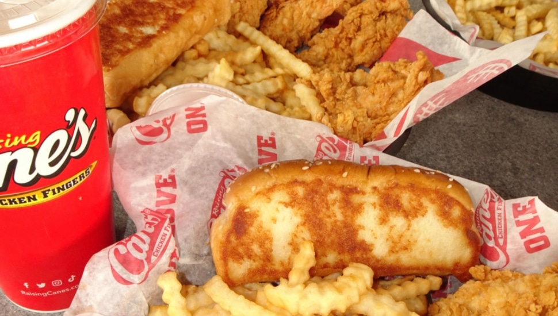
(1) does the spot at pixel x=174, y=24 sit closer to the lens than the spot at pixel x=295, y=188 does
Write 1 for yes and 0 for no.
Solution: 0
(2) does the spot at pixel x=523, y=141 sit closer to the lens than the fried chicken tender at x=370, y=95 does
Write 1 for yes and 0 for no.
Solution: 0
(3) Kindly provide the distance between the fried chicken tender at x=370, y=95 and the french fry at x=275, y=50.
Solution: The distance of the fried chicken tender at x=370, y=95 from the french fry at x=275, y=50 is about 6.7 centimeters.
